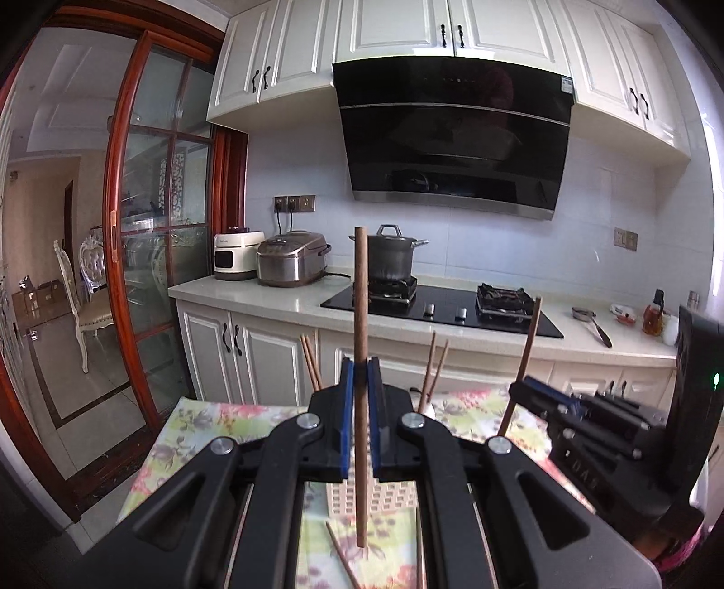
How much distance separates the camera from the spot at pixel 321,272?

The distance between the lens and the spot at pixel 321,272 is 50.3 in.

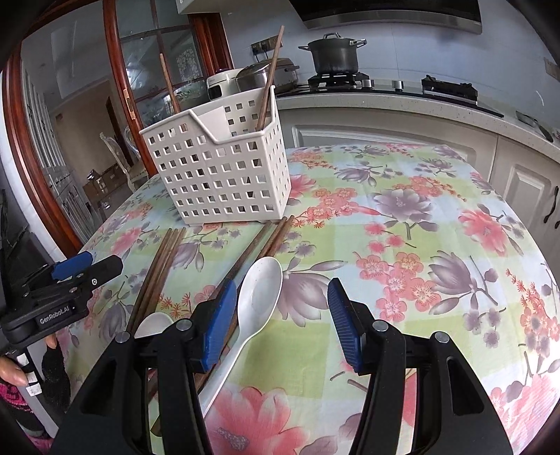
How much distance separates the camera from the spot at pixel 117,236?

The distance between the lens and the spot at pixel 117,236 is 12.8 in.

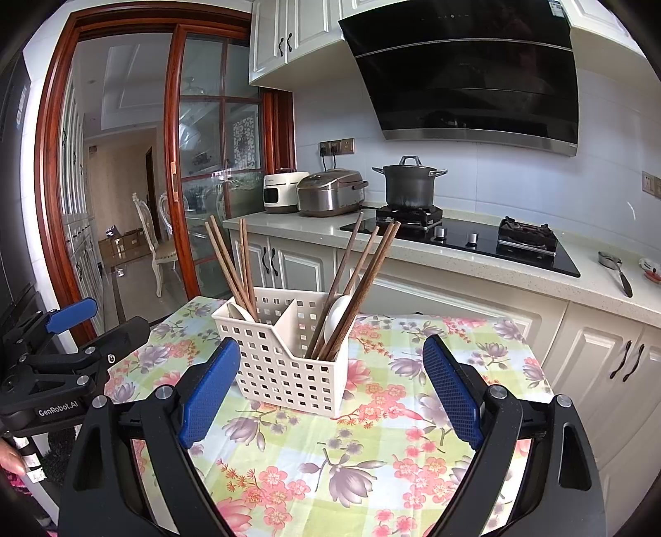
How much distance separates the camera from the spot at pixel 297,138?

The distance between the lens and the spot at pixel 297,138 is 61.2 in.

